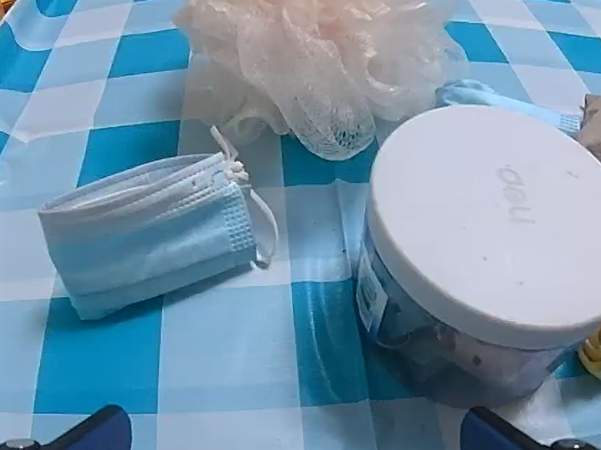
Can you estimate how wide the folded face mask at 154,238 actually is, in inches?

Around 2.1 inches, I'd say.

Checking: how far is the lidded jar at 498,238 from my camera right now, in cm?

That's 15.4 centimetres.

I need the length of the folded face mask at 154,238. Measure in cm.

Roughly 8.8 centimetres.

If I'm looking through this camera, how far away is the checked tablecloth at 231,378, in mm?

Roughly 205 millimetres.

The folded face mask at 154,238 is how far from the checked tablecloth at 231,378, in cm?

It comes to 6.3 centimetres.

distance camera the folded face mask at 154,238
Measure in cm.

Maybe 20.0 centimetres.

